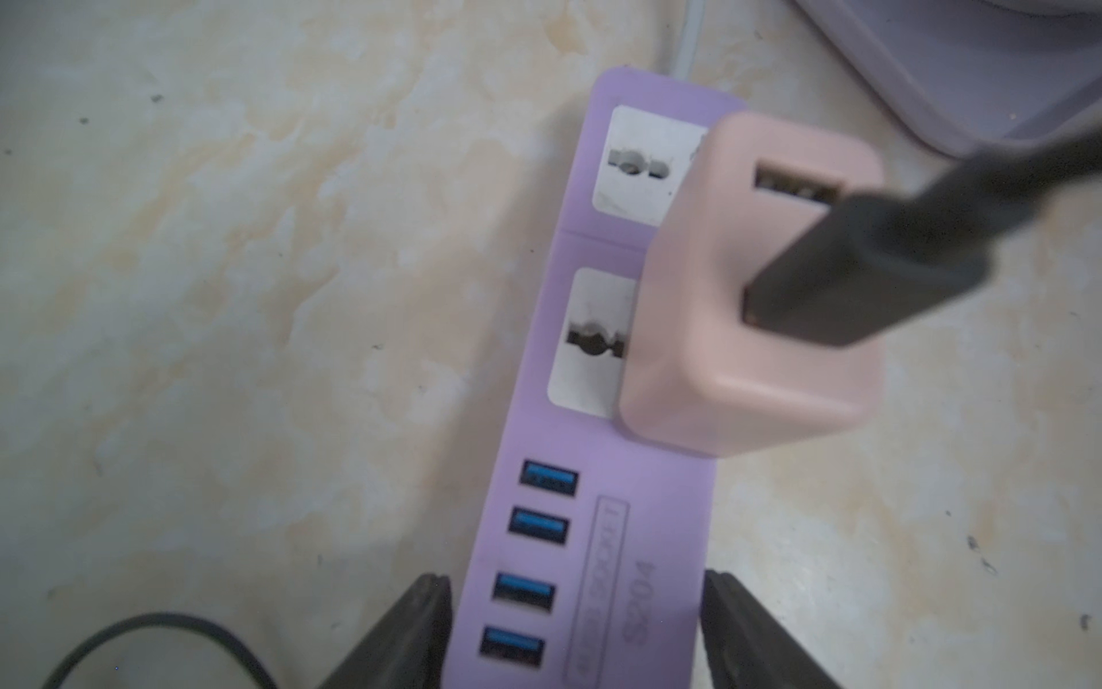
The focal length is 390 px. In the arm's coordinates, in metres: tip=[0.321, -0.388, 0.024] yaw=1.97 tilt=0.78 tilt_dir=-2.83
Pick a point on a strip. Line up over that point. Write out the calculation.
Strip: pixel (655, 524)
Going straight down, the gripper lands at: (556, 569)
Gap right in the image ~ 0.019 m
Gap up in the image ~ 0.012 m
Image right, in the arm's axes = (cos(yaw), sin(yaw)) = (cos(1.97), sin(1.97)) = (-0.389, 0.921)
Image up, in the arm's axes = (-sin(yaw), cos(yaw)) = (-0.921, -0.389)
Move = gap right * image right + gap up * image up = 0.019 * (-0.389, 0.921) + 0.012 * (-0.921, -0.389) = (-0.018, 0.013) m
New position = tip + move = (0.321, -0.388) + (-0.018, 0.013) = (0.303, -0.375) m
Length of the move = sqrt((-0.018)**2 + 0.013**2) = 0.022 m
Lined up before moving (within 0.02 m)? 0.022 >= 0.02, so no
